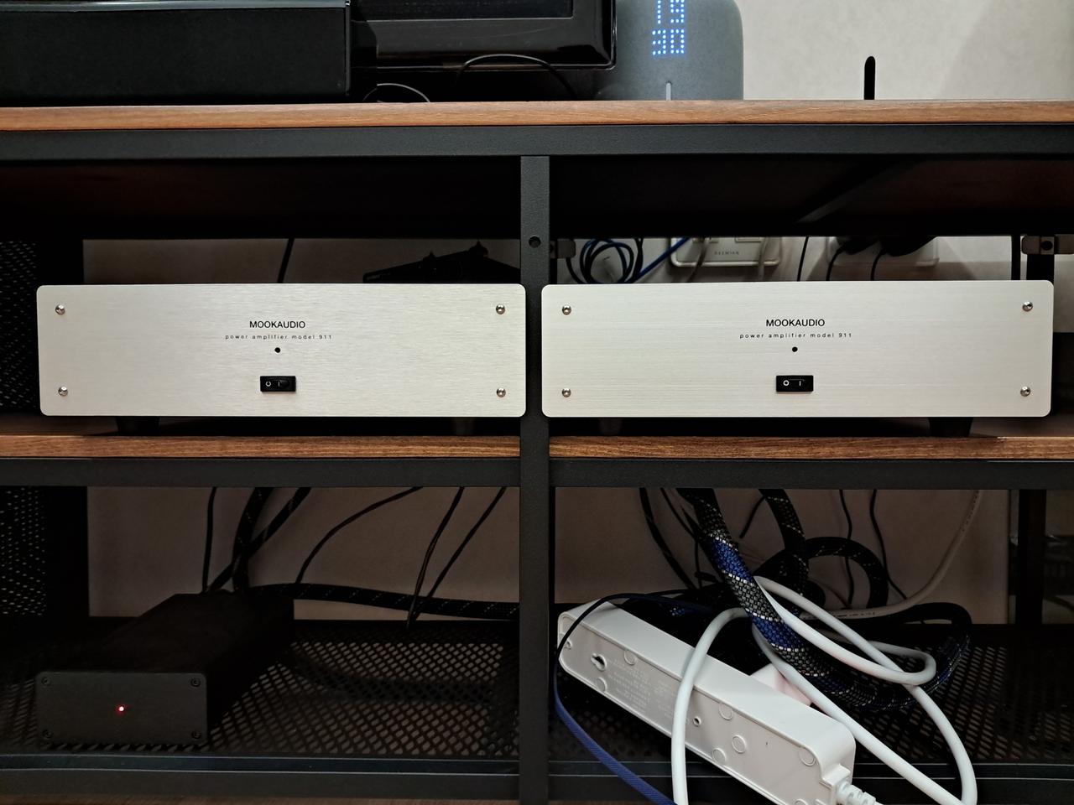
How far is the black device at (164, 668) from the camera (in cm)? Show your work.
Edge pixels: (41, 672), (263, 670)
Real size ~ 23.6 cm
Size in the image = sqrt((263 - 41)**2 + (672 - 670)**2) = 222 px
Focal length ~ 840 px
Distance = focal length * real size / size in the image = 840 * 23.6 / 222 = 89.3 cm
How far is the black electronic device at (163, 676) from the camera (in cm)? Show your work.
Edge pixels: (41, 671), (262, 670)
Real size ~ 23.6 cm
Size in the image = sqrt((262 - 41)**2 + (671 - 670)**2) = 221 px
Distance = focal length * real size / size in the image = 840 * 23.6 / 221 = 89.7 cm
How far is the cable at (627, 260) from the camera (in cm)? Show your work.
Edge pixels: (567, 265), (688, 239)
Real size ~ 16.8 cm
Size in the image = sqrt((688 - 567)**2 + (265 - 239)**2) = 124 px
Distance = focal length * real size / size in the image = 840 * 16.8 / 124 = 113.8 cm
